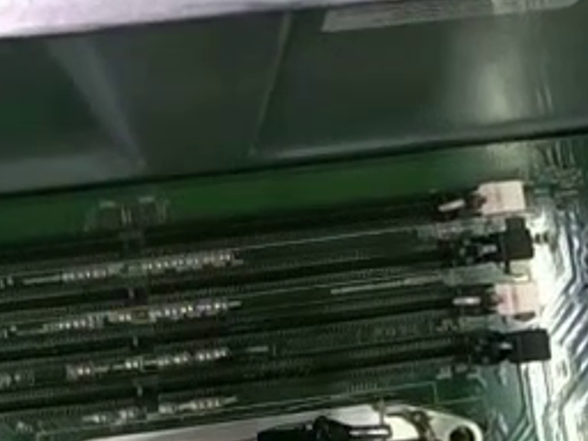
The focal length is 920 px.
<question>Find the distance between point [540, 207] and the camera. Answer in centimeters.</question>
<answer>21.0</answer>
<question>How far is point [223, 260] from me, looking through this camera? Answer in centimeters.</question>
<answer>20.1</answer>
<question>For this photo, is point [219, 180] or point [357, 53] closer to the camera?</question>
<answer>point [357, 53]</answer>
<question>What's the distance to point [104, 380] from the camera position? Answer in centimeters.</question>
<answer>19.7</answer>
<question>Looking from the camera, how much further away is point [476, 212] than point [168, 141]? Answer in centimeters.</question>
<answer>3.8</answer>
